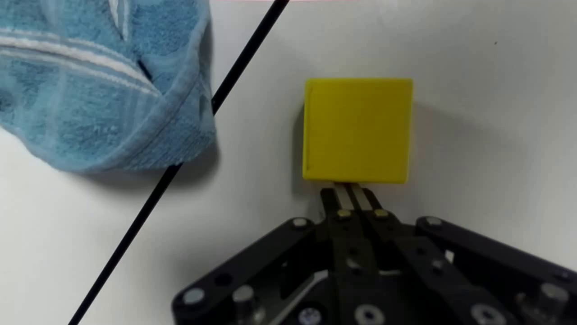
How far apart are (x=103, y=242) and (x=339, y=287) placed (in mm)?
204

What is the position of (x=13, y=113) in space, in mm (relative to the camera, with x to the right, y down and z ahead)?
(-169, -30, 193)

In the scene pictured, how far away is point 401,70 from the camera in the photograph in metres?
0.19

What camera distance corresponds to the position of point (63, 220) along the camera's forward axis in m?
0.22

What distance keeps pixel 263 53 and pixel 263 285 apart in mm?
148

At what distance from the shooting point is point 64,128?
153mm

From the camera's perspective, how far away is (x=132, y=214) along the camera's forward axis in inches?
8.56

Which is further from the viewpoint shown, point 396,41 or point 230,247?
point 230,247

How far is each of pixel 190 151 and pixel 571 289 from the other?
0.14m

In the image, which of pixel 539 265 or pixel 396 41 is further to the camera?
pixel 396 41

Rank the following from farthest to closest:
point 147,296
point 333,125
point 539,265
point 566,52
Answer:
point 147,296 > point 566,52 > point 333,125 > point 539,265

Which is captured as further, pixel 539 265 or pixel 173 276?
pixel 173 276

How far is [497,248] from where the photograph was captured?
0.10 m

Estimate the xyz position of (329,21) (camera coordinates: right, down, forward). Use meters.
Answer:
(0.028, -0.087, 0.191)

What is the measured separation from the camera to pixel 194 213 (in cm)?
21.2

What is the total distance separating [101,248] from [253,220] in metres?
0.11

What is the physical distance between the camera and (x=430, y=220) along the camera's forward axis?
0.12m

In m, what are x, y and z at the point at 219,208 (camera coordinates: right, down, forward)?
(-0.044, 0.032, 0.209)

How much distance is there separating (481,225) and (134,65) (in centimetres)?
21.7

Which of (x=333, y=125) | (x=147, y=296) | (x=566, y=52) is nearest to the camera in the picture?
(x=333, y=125)

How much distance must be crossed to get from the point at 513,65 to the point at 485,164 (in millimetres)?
59

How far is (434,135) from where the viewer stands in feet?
0.62

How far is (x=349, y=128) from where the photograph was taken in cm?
15.0
